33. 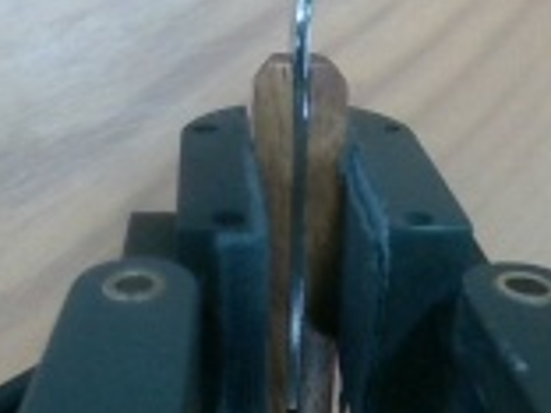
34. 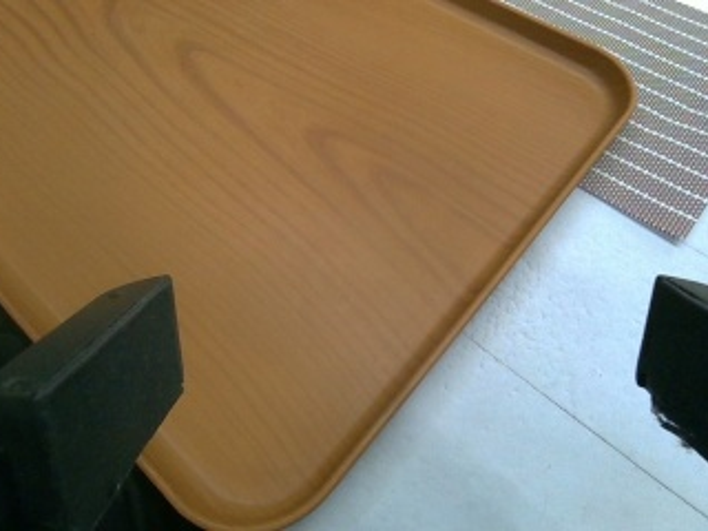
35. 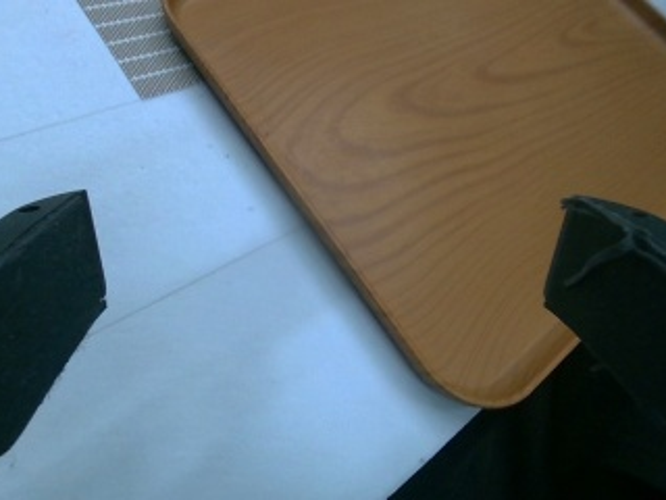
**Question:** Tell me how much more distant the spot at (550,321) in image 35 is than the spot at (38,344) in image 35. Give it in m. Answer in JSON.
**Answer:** {"value_m": 0.160}

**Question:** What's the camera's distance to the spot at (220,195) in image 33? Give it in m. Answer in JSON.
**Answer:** {"value_m": 0.089}

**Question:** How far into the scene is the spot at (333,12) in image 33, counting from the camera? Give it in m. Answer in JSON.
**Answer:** {"value_m": 0.138}

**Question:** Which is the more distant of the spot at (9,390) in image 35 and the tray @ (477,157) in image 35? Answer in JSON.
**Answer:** {"value": "tray @ (477,157) in image 35"}

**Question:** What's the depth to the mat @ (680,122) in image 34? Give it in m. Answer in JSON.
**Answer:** {"value_m": 0.226}

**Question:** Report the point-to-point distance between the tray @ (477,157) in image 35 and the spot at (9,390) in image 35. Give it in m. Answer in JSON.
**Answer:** {"value_m": 0.248}

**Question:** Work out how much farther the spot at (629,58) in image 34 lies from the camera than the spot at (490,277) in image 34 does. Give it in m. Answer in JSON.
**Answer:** {"value_m": 0.056}

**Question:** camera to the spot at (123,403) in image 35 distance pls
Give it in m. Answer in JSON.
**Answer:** {"value_m": 0.150}

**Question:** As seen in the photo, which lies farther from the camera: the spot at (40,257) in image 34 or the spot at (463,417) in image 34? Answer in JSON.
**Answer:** {"value": "spot at (40,257) in image 34"}

